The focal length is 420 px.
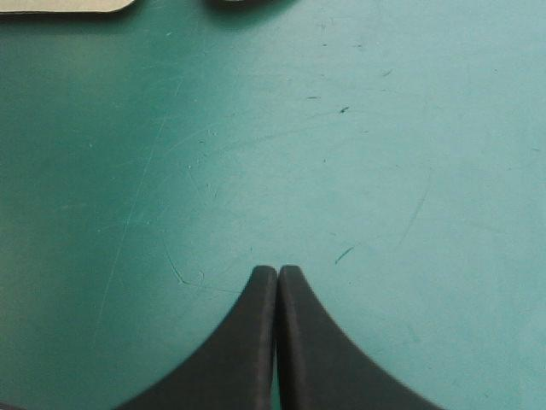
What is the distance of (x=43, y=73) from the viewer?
9.19 inches

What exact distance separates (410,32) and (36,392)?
10.28 inches

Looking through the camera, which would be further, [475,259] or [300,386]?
[475,259]

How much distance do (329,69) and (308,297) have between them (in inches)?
6.53

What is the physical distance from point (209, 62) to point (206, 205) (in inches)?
3.24

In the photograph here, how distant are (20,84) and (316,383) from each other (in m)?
0.23

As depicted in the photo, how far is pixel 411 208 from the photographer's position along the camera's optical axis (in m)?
0.21

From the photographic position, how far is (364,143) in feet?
0.73

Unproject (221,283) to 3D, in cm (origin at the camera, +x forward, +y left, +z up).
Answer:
(20.0, 2.4, -4.6)

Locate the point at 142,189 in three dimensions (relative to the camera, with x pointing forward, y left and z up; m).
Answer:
(0.214, 0.065, -0.002)

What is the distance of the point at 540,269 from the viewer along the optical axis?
0.20 m

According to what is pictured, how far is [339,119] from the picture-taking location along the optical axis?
22.6cm

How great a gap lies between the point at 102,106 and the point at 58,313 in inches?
4.20

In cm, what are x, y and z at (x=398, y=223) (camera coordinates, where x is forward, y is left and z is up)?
(20.9, -6.3, -1.9)

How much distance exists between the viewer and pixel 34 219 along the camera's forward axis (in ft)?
0.69

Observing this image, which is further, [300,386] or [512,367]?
[512,367]

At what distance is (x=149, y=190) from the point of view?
214 millimetres

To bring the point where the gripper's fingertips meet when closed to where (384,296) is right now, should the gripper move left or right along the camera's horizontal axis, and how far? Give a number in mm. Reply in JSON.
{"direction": "right", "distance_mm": 51}

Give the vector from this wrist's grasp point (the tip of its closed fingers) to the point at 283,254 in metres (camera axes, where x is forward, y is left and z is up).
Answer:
(0.082, -0.004, -0.001)

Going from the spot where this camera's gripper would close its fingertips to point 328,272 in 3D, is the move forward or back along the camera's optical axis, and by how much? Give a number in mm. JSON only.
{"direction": "forward", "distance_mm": 79}

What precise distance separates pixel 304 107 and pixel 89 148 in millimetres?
115

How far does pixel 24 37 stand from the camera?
241 millimetres

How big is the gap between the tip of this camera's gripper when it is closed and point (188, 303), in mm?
88

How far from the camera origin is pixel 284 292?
0.10m
